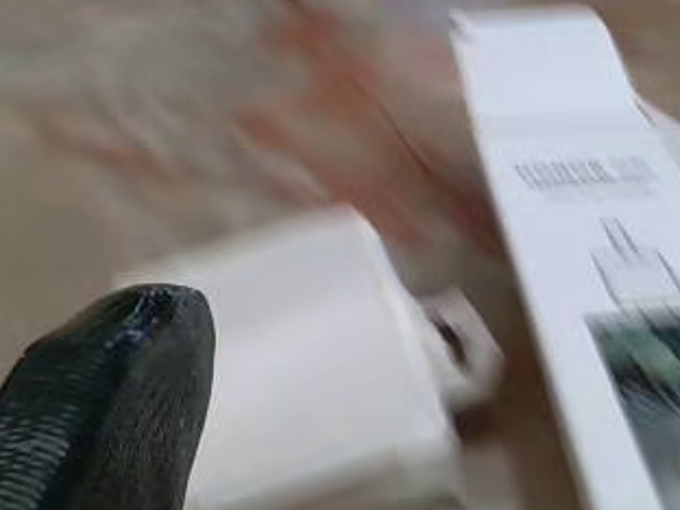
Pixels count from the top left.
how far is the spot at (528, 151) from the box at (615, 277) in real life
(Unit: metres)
0.067 m
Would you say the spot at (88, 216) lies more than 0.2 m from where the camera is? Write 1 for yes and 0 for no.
1
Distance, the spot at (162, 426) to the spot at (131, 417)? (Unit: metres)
0.011 m
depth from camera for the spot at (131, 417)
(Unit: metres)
0.078 m
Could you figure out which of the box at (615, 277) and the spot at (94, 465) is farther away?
the box at (615, 277)
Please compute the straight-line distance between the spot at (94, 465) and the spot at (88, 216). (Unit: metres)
0.285 m
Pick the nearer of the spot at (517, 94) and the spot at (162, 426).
the spot at (162, 426)
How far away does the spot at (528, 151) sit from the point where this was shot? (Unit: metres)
0.267 m
